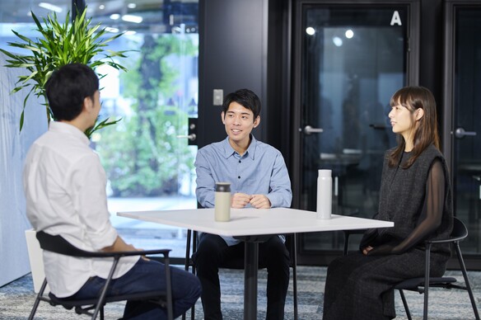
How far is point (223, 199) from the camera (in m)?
4.90
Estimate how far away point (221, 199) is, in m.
4.90
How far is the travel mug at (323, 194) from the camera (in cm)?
507.0
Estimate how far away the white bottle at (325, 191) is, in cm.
507.0
